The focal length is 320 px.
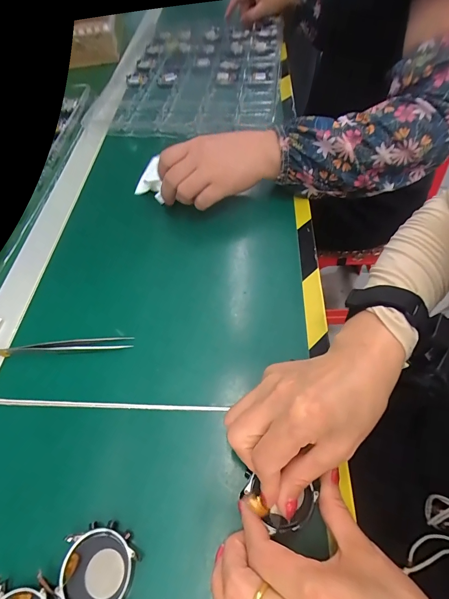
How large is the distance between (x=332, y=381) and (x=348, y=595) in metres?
0.105

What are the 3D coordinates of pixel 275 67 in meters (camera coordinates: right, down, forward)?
(0.092, -0.418, 0.581)

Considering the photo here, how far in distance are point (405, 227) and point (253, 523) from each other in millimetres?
276

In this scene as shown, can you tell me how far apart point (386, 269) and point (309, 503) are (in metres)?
0.193

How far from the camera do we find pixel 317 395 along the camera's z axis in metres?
0.196

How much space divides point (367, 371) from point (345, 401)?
0.100 ft

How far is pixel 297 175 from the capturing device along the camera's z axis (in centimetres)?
36.8

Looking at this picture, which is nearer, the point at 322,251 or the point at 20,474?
the point at 20,474

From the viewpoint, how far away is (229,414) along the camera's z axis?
22.9 centimetres

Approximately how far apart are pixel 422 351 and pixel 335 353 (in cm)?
6.7

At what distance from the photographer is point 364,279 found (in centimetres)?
126.3

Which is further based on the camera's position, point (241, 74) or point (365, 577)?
point (241, 74)

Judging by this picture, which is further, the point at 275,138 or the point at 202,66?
the point at 202,66

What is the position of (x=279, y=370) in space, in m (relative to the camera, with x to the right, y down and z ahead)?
(0.039, 0.051, 0.230)

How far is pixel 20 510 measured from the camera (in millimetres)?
235

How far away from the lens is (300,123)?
14.25 inches

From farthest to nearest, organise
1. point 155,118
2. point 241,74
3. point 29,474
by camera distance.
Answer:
point 241,74 > point 155,118 > point 29,474

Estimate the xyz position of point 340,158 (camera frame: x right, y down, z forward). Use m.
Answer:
(0.129, -0.156, 0.357)

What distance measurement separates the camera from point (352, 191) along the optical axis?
0.393 meters

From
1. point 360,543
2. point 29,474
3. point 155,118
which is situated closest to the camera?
point 360,543

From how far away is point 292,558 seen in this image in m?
0.178

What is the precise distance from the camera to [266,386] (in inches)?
8.79

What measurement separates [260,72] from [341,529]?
0.673m
